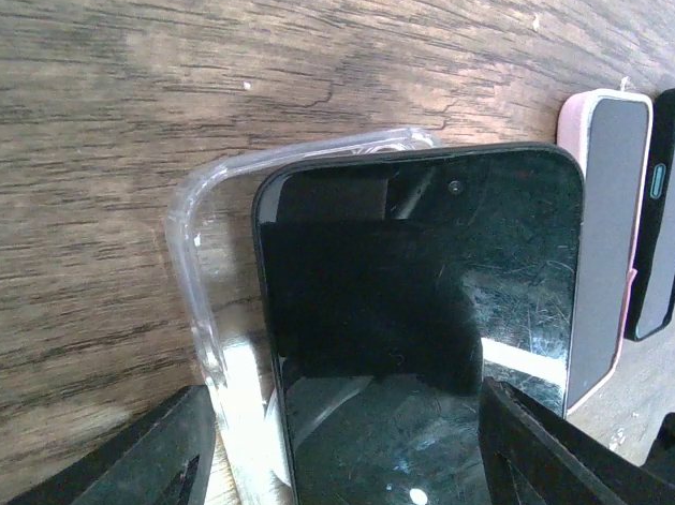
Compute the depth of the case at (210, 273) in camera coordinates. Report lengths in inches. A rough figure will do. Don't use digits. Answer: four inches
Which is farther from the spot the photo was taken from, pixel (545, 458) or pixel (640, 431)? Answer: pixel (640, 431)
Measure pixel (11, 131) to the pink-cased phone at (607, 241), straight line. Report lengths in inches. A rough figure will do. Don't use digits. Answer: nine inches
Depth to the pink-cased phone at (607, 241), please. Report lengths in inches. A rough figure will do. Don't use digits. Answer: eight inches
Tell me how far into the scene pixel (48, 284) sits, measured from the camera. Report lengths in inches. A rough figure will do. Don't use digits. Answer: three inches
